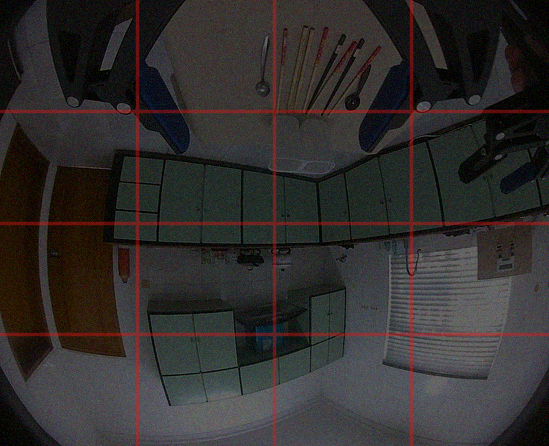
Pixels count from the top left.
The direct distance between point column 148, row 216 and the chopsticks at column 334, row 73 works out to 159 cm.
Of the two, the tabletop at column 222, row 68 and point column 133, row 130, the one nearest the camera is the tabletop at column 222, row 68.
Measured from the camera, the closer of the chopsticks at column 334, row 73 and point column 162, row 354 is the chopsticks at column 334, row 73.
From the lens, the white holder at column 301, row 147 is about 46 cm away.
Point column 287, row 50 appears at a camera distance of 27 cm.
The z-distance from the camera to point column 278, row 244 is 201 cm.
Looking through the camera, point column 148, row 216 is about 143 cm away.
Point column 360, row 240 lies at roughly 182 cm from the camera.
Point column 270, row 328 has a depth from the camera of 207 cm.
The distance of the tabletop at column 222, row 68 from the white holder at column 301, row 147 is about 24 cm.
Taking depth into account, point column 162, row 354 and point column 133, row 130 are 181 cm apart.
